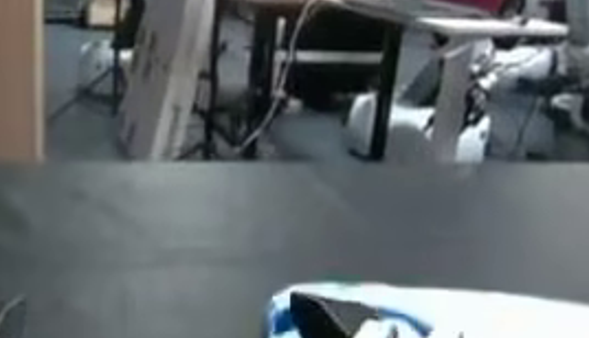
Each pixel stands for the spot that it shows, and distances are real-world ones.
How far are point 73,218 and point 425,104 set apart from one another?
298.7cm

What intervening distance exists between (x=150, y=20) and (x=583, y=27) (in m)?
1.62

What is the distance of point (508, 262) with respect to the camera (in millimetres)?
561

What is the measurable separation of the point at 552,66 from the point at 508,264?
188.8 centimetres

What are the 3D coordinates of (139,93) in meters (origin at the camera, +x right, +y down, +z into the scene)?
(-0.660, -0.322, 3.012)

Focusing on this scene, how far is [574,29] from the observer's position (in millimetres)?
2218

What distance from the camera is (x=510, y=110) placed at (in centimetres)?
386.1

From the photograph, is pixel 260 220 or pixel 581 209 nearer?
pixel 260 220

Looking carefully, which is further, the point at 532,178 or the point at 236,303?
the point at 532,178

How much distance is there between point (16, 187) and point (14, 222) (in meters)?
0.07

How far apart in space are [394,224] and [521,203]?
0.14 m

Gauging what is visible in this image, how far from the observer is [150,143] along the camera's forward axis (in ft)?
9.02

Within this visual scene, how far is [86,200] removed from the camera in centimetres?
56.0

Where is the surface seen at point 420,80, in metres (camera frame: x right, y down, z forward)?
(0.540, -0.401, 3.411)

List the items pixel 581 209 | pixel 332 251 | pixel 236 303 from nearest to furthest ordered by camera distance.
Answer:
pixel 236 303 < pixel 332 251 < pixel 581 209

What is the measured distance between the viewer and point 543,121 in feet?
12.52

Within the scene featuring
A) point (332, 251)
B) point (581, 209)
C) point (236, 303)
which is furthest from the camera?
point (581, 209)

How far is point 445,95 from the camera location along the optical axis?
197.0 cm

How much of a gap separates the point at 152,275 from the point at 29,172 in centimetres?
20.0

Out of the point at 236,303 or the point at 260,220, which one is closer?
the point at 236,303

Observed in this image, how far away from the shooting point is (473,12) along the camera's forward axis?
191.2cm

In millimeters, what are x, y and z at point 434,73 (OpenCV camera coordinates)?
(596, -429, 3409)

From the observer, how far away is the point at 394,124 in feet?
9.75
